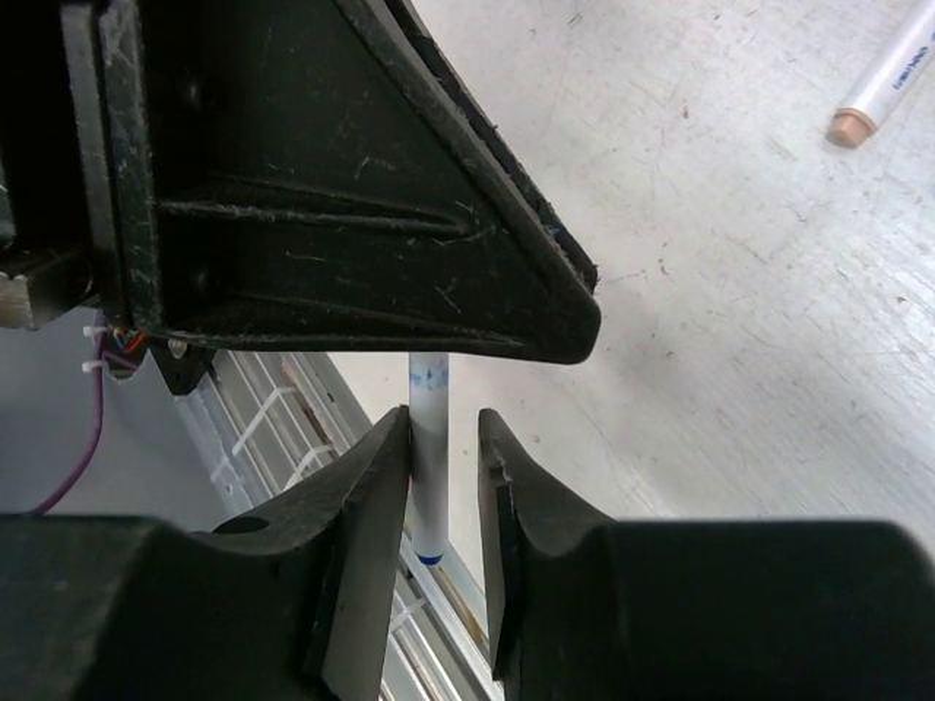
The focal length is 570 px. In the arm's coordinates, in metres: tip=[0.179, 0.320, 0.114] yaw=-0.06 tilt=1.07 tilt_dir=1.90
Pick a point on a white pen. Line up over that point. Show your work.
White pen: pixel (891, 73)
Going straight down, the gripper lands at: (443, 422)
Offset right in the image ≈ 0.101 m
Offset up in the image ≈ 0.103 m
Image right, in the arm's axes = (cos(yaw), sin(yaw)) = (cos(-0.06), sin(-0.06)) = (0.998, -0.060)
Image up, in the arm's axes = (-sin(yaw), cos(yaw)) = (0.060, 0.998)
Move = offset right * image right + offset up * image up = 0.101 * (0.998, -0.060) + 0.103 * (0.060, 0.998) = (0.107, 0.097) m
New position = tip + move = (0.179, 0.320) + (0.107, 0.097) = (0.286, 0.417) m
Length of the move = sqrt(0.107^2 + 0.097^2) = 0.144 m
Already lined up (within 0.02 m)? 0.144 >= 0.02, so no
